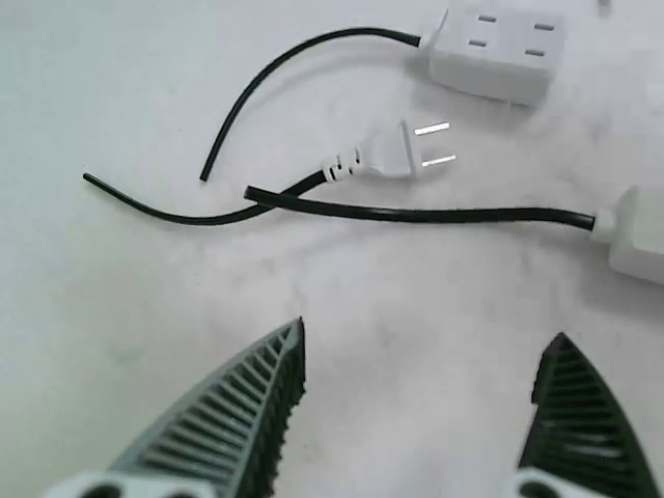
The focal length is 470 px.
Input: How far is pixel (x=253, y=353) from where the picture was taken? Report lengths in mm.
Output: Its depth is about 112 millimeters.
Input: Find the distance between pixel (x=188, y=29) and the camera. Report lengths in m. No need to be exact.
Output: 0.21 meters or so.
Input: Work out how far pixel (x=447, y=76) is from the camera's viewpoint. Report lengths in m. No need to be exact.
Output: Its depth is about 0.18 meters.
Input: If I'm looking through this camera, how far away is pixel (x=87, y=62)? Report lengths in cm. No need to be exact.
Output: The depth is 22 centimeters.
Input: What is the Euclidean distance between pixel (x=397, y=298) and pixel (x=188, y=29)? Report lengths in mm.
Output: Roughly 153 millimeters in a straight line.
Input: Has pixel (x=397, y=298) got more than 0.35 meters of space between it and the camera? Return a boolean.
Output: false
